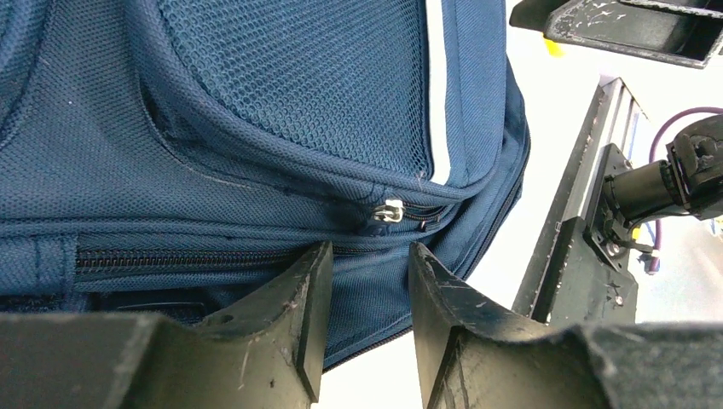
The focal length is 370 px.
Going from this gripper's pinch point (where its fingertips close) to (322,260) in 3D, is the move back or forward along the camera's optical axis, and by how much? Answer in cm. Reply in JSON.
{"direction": "back", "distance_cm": 2.8}

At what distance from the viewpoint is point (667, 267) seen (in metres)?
0.489

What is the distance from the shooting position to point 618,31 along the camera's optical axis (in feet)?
0.623

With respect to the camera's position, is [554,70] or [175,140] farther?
[554,70]

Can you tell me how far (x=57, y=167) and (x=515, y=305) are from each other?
0.302m

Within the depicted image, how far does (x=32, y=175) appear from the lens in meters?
0.087

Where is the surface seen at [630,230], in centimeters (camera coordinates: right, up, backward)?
(30.8, -3.0, -42.7)

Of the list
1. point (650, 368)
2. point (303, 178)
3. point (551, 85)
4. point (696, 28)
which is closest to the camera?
point (650, 368)

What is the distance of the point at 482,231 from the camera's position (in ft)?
0.698

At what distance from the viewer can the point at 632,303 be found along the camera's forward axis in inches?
15.41

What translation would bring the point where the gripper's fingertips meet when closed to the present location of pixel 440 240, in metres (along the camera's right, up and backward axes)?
(0.039, 0.000, -0.047)

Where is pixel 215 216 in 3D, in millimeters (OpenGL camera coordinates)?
(-48, -4, -115)

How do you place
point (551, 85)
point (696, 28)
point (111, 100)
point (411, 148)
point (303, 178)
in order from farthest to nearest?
point (551, 85)
point (696, 28)
point (411, 148)
point (303, 178)
point (111, 100)

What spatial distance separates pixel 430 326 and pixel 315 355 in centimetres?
4.2

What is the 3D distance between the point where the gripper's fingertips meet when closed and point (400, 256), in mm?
36

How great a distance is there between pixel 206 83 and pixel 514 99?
0.215 metres

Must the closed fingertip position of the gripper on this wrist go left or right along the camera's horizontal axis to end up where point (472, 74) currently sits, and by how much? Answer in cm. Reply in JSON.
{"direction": "right", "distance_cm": 5.1}

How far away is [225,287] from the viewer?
12.8cm

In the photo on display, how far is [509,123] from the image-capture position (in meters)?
0.248

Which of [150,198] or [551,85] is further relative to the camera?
[551,85]

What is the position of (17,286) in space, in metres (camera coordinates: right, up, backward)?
(-0.084, -0.020, -0.087)

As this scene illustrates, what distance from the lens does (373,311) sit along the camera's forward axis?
0.175 metres

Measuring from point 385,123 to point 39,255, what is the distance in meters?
0.106

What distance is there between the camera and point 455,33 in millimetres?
171

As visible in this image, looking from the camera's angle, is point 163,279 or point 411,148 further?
point 411,148

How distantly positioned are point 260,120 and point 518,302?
0.275 metres
